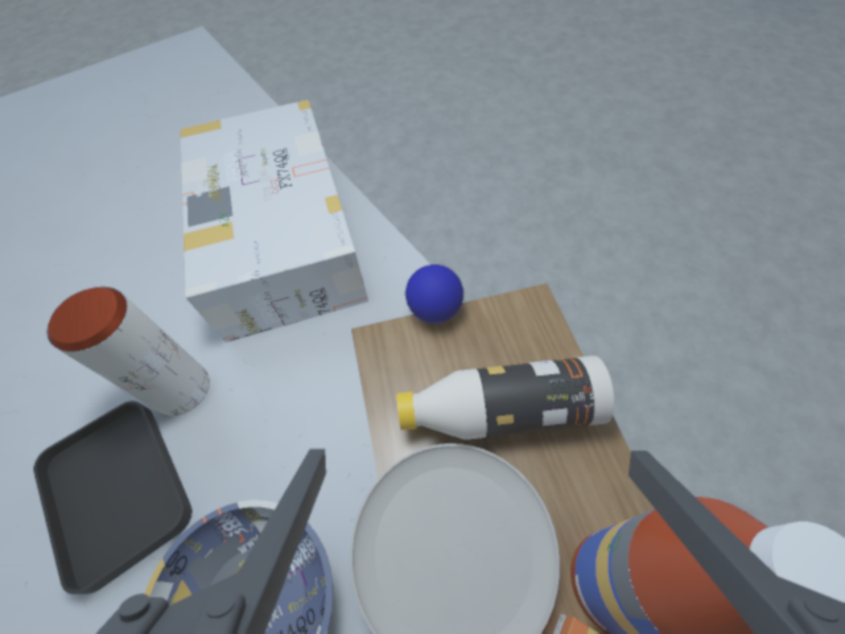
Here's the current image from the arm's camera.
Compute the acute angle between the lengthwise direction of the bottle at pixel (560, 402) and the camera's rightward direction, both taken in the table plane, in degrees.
6°

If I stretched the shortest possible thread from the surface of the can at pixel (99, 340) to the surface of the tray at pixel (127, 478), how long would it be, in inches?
0.2 in

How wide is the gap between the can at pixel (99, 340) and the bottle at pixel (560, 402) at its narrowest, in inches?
7.1 in

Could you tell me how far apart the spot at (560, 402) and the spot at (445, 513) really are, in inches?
4.9 in

